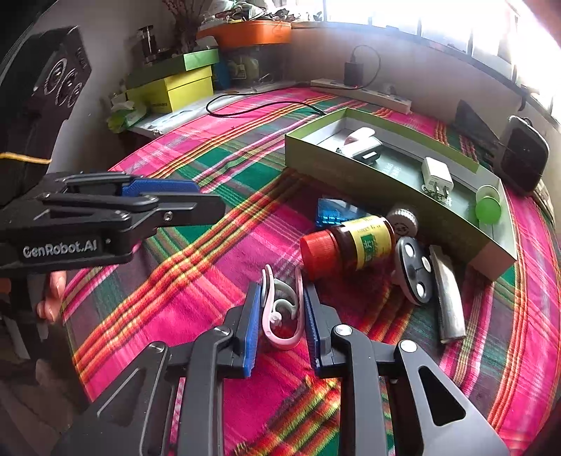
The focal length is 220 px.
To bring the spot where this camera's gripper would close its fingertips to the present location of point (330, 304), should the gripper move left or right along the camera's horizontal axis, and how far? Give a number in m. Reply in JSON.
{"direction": "right", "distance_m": 0.030}

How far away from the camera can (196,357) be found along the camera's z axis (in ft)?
0.20

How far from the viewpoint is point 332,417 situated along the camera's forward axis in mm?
81

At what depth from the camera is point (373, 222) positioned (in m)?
0.12

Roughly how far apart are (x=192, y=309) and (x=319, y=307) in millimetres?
81

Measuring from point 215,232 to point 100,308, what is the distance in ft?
0.39

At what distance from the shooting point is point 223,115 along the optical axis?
342 mm

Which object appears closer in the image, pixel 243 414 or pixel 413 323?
pixel 243 414

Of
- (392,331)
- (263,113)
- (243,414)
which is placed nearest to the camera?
(243,414)

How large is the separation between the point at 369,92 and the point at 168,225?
1.714ft

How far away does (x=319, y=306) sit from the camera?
0.09 metres

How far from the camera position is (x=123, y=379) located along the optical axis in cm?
4.5

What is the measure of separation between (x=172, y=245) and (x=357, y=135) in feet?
0.72

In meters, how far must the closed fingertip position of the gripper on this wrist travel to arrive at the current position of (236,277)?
0.03

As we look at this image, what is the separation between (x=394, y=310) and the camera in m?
0.12

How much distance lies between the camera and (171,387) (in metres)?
0.06

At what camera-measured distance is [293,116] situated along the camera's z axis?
319 millimetres

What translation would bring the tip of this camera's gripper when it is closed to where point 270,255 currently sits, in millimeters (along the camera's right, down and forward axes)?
(-7, -23, 20)

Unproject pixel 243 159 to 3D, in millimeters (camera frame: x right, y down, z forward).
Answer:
(-41, -86, 233)

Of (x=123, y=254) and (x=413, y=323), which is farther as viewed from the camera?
(x=413, y=323)

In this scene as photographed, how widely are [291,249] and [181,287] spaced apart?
0.08 meters

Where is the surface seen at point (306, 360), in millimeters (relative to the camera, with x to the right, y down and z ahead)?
(15, 69, 104)

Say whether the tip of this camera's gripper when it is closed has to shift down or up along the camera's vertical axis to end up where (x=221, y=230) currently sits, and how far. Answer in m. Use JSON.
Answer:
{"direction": "up", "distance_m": 0.041}

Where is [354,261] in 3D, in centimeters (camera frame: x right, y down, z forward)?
(4.3, 1.5, 11.8)

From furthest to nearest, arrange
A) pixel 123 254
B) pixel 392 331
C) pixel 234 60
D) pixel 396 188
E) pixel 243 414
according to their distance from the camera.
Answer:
1. pixel 234 60
2. pixel 396 188
3. pixel 392 331
4. pixel 243 414
5. pixel 123 254

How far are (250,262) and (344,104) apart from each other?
16.03 inches

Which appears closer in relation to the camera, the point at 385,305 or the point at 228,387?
the point at 228,387
